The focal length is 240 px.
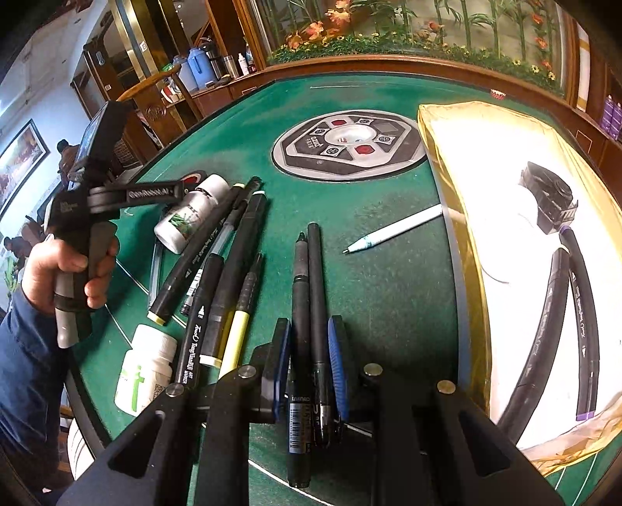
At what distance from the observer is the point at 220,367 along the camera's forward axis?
120 millimetres

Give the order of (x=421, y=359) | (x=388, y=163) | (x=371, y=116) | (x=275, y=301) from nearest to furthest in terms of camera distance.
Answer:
(x=421, y=359), (x=275, y=301), (x=388, y=163), (x=371, y=116)

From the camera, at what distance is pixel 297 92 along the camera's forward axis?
445 millimetres

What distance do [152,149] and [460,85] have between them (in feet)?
13.147

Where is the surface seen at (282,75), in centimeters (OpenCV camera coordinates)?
(-16.4, -111.3, 110.1)

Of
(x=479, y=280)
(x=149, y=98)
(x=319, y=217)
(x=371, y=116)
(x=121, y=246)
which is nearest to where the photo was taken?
(x=479, y=280)

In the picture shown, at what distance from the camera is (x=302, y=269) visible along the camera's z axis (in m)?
0.148

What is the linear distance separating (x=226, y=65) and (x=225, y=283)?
1.723 metres

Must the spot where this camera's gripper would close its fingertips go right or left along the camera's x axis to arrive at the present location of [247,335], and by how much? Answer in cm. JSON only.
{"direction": "left", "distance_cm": 4.0}

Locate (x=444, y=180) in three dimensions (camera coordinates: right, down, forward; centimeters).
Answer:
(8.8, -5.3, 13.1)

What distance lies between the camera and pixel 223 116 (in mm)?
458

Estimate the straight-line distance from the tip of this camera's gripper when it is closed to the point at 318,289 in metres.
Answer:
0.023

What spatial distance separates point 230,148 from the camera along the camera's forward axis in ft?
1.036

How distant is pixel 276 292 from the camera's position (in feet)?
0.503

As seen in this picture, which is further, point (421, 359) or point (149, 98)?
point (149, 98)

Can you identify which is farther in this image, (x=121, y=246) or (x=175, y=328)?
(x=121, y=246)

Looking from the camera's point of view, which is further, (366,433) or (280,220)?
(280,220)

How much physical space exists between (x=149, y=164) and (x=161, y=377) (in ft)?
1.505

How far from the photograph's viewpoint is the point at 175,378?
0.367ft

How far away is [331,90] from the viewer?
0.411 meters

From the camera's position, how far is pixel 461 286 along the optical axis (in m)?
0.126

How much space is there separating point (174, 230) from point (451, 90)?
55.8 centimetres

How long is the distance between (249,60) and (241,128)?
1.325 m

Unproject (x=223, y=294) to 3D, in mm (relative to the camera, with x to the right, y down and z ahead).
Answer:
(-54, 21, 143)

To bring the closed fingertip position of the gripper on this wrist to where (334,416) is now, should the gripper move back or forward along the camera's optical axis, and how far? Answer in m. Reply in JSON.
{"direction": "back", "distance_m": 0.038}

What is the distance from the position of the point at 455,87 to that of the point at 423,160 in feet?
1.299

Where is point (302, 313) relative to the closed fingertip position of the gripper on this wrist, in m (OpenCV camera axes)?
(-0.005, -0.009, -0.001)
